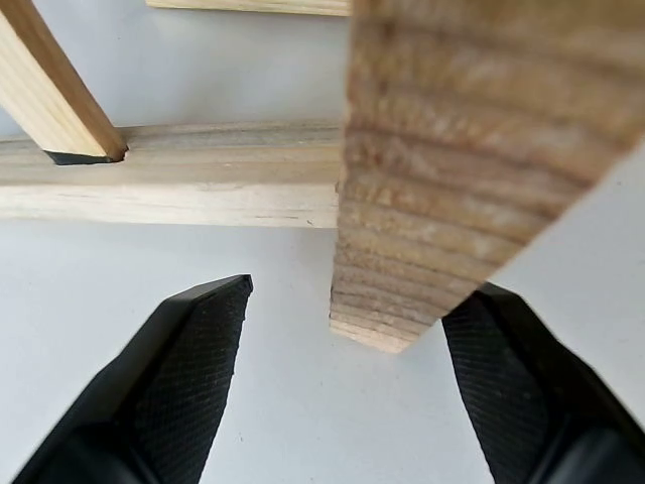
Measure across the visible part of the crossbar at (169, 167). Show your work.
Real size ≈ 3.9 cm
Endpoints: (169, 126), (169, 223)
Size in pixels = 223 - 126 = 97 px
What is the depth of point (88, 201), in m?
0.116
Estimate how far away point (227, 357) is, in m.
0.082
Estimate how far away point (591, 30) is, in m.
0.030
